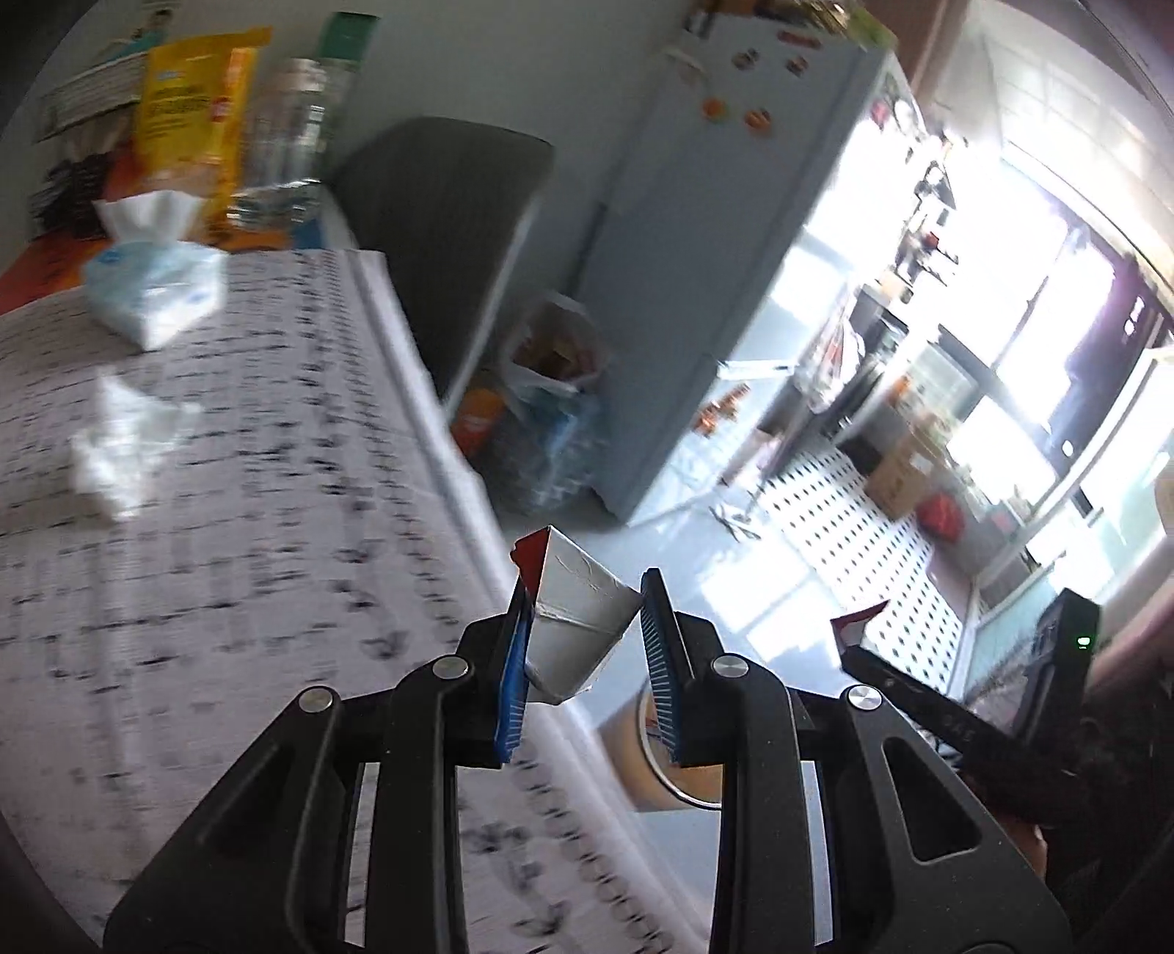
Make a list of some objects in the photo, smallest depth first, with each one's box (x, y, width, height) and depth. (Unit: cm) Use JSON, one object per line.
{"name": "cardboard box", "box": [511, 527, 131, 178], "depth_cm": 11.1}
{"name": "trash bin", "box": [599, 683, 124, 129], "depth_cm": 46.5}
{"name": "gray chair", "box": [329, 117, 225, 302], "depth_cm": 67.7}
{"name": "refrigerator", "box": [577, 14, 348, 510], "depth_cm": 72.1}
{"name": "clear plastic bag", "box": [481, 391, 126, 123], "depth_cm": 110.4}
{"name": "clear plastic bag", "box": [498, 293, 112, 108], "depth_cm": 116.3}
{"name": "clear plastic bag", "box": [793, 293, 70, 121], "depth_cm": 134.6}
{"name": "cardboard box", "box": [865, 434, 78, 87], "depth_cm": 201.0}
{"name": "red plastic bag", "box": [916, 492, 48, 51], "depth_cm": 212.2}

